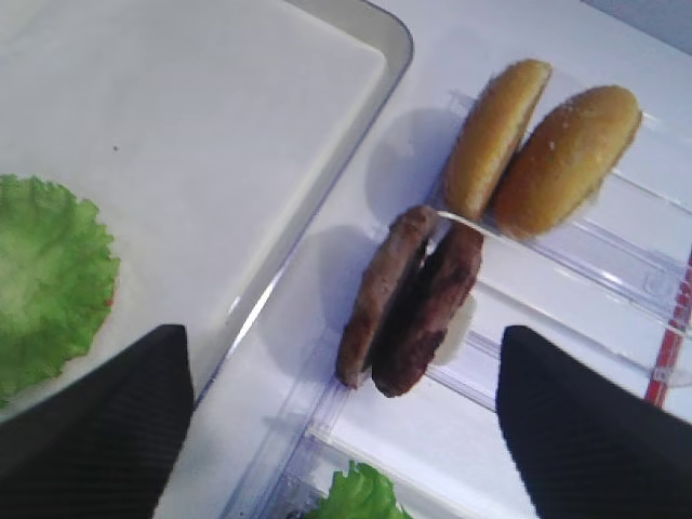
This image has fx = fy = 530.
How far does the red strip sit from the gripper fingertips? (in mm) -> 276 millimeters
How far are the fingers' ends from the lettuce located at [58, 267]? (in mm) -> 207 millimeters
